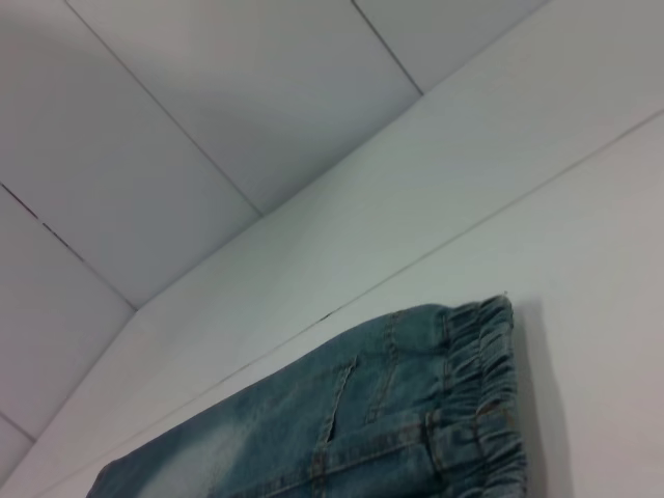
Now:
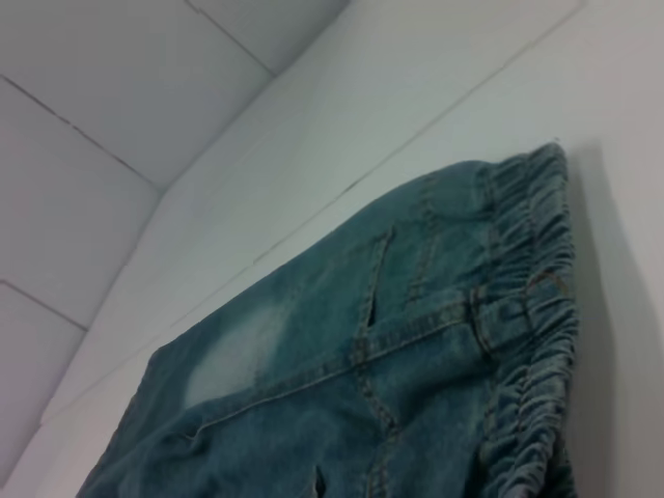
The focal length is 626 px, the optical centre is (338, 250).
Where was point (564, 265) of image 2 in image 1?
[509, 398]
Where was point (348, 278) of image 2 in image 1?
[312, 401]
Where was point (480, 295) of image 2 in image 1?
[435, 418]
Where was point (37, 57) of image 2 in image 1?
[37, 170]
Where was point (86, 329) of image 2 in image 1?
[34, 440]
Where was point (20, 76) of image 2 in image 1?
[16, 185]
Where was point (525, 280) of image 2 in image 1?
[474, 409]
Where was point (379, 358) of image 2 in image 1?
[337, 472]
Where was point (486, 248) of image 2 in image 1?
[439, 378]
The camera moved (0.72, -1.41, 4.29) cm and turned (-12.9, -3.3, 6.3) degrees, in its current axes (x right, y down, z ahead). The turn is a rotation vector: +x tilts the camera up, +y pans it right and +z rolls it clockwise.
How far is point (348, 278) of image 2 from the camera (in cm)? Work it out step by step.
Same point in image 1: (312, 401)
Lens distortion: small
Without the rotation = (312, 401) rotated by (12.9, 3.3, -6.3) degrees = (357, 257)
Disparity in y = 257 - 278 = -21 px
Pixels from centre = 257 - 250 = 7 px
Depth = (focal length · move down - pixels from centre · move ahead) / disparity = (626 · (-1.41) - 7 · 4.29) / (-21) = (-882.66 - 30.03) / (-21) = -912.69 / (-21) = 43.5 cm
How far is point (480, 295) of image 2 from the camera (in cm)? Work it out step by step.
Same point in image 1: (435, 418)
Lens distortion: small
Without the rotation = (435, 418) rotated by (12.9, 3.3, -6.3) degrees = (479, 261)
Disparity in y = 261 - 295 = -34 px
Pixels from centre = 261 - 250 = 11 px
Depth = (focal length · move down - pixels from centre · move ahead) / disparity = (626 · (-1.41) - 11 · 4.29) / (-34) = (-882.66 - 47.19) / (-34) = -929.85 / (-34) = 27.3 cm
